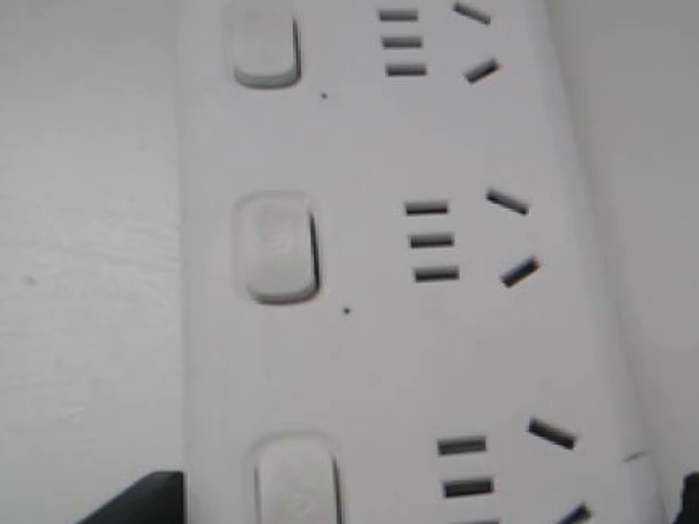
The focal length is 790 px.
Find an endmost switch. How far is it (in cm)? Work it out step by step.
Position in the image: (295, 468)
Endpoints: (258, 508), (339, 503)
Apparent size = sqrt((339 - 258)^2 + (508 - 503)^2) = 81 px
Actual size ≈ 1.1 cm
Depth = focal length * actual size / apparent size = 790 * 1.1 / 81 = 10.7 cm
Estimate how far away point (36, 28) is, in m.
0.174
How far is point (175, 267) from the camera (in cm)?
15.6
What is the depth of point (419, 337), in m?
0.123
